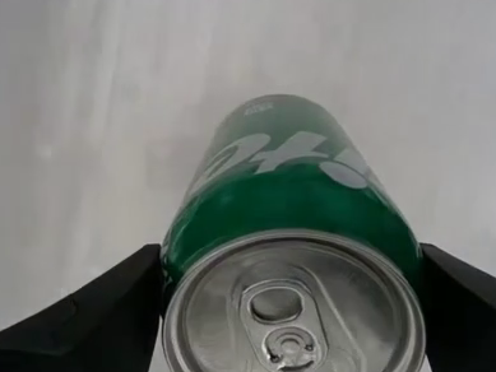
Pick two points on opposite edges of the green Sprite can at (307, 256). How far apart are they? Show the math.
True span ~ 5.7 cm
Edges: (163, 259), (420, 255)
Span in pixels = sqrt((420 - 163)**2 + (259 - 255)**2) = 257 px
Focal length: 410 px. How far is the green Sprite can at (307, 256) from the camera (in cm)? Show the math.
Depth = focal length * true span / span in pixels = 410 * 5.7 / 257 = 9.1 cm
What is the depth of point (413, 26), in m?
0.24
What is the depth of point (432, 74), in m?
0.24
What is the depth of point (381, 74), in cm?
24.2
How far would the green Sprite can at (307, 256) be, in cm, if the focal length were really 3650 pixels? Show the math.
Depth = focal length * true span / span in pixels = 3650 * 5.7 / 257 = 81.0 cm
